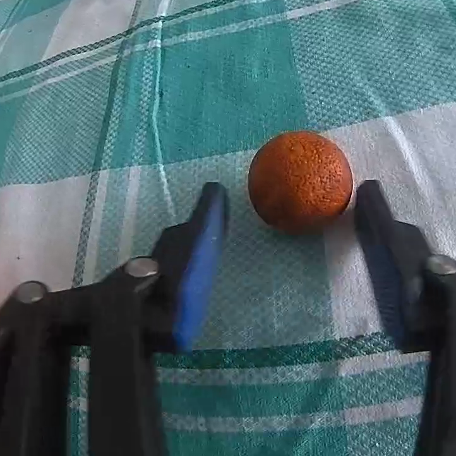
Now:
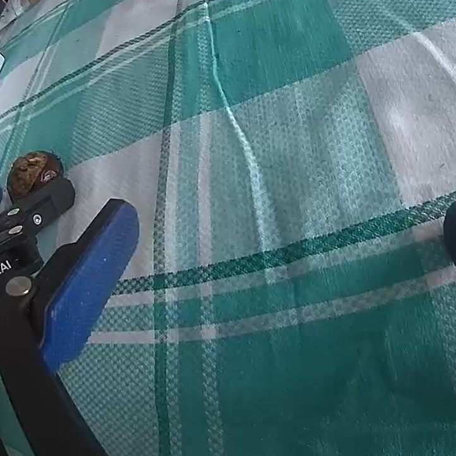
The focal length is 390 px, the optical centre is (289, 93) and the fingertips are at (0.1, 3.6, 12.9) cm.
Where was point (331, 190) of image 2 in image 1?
[257, 301]
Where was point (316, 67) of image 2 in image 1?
[264, 136]
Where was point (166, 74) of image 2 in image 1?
[105, 104]
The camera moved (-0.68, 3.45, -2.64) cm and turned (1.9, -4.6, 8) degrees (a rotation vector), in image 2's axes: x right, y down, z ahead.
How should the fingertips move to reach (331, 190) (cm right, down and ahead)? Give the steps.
Same point in image 1: (257, 301)
Lens distortion: too large to triangulate
Depth ≈ 13.4 cm
Right of the camera = (x - centre x) * depth / focal length = (331 - 289) * 13.4 / 390 = 1.4 cm
Down from the camera = (y - centre y) * depth / focal length = (190 - 93) * 13.4 / 390 = 3.3 cm
Offset = (right, down, depth) - fingertips = (1.4, 3.3, 13.4) - (0.1, 3.6, 12.9) = (1.3, -0.3, 0.5) cm
Would closing now pinch that exact spot? maybe
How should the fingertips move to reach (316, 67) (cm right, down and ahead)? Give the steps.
Same point in image 1: (264, 136)
Lens distortion: small
With the camera's turn undone = (264, 136) rotated by (-1.9, 4.6, -8) degrees = (302, 150)
Shift in y = 150 - 67 = 83 px
Pixels from centre = 150 - 93 = 57 px
Depth = (focal length * move down - pixels from centre * move ahead) / shift = (390 * 3.45 - 57 * (-2.64)) / 83 = (1345.5 - (-150.48)) / 83 = 1495.98 / 83 = 18.0 cm
Right of the camera = (x - centre x) * depth / focal length = (316 - 289) * 18.0 / 390 = 1.2 cm
Down from the camera = (y - centre y) * depth / focal length = (67 - 93) * 18.0 / 390 = -1.2 cm
Offset = (right, down, depth) - fingertips = (1.2, -1.2, 18.0) - (0.1, 3.6, 12.9) = (1.1, -4.8, 5.1) cm
Would closing now pinch that exact spot? no
